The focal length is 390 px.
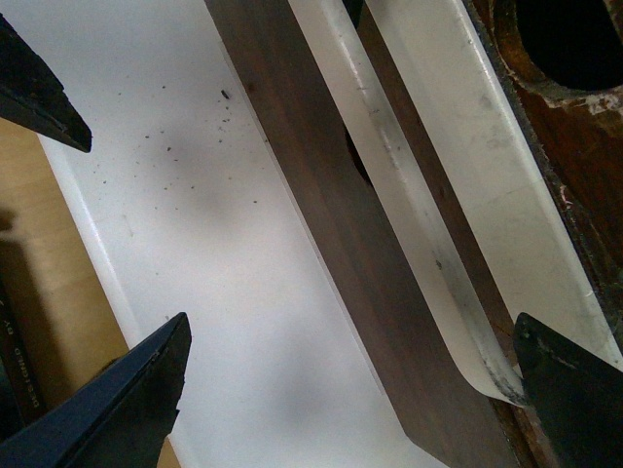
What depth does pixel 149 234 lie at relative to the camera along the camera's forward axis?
0.232 metres

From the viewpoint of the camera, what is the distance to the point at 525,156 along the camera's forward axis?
0.098 meters

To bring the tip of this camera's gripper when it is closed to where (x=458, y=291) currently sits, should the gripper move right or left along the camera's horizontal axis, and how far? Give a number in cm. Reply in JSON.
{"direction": "right", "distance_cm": 2.8}

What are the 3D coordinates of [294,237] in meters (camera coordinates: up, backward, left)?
(0.001, -0.259, 0.012)

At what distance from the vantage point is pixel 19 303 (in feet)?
2.802

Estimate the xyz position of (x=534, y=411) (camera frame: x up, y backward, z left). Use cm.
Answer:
(-4.6, -10.2, -5.9)

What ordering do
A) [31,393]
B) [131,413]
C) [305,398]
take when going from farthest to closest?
[31,393]
[305,398]
[131,413]

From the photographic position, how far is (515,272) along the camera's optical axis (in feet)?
0.369

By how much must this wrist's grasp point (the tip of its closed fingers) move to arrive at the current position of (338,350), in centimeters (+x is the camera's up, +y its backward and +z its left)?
(-5.1, -15.6, -1.0)

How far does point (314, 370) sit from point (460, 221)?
0.163 m

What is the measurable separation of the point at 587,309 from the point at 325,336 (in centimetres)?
17.4

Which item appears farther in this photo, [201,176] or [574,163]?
[201,176]

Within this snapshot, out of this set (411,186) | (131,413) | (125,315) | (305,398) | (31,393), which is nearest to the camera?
(131,413)

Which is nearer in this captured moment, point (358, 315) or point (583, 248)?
point (583, 248)

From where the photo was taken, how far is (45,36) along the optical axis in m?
0.232

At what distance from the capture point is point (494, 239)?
114mm

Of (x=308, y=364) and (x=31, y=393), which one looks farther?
(x=31, y=393)

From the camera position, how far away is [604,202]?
90 millimetres

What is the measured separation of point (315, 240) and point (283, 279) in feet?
0.110

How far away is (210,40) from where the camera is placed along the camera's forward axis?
0.263m

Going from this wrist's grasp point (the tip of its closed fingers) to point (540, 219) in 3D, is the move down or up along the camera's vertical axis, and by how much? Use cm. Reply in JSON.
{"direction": "up", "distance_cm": 2.7}

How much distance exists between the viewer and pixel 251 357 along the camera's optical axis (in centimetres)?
23.9

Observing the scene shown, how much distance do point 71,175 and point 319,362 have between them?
0.620 ft

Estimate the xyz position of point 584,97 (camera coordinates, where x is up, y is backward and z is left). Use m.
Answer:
(0.032, -0.087, -0.062)

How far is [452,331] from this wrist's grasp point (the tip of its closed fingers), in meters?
0.029

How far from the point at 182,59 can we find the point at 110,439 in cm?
24.8
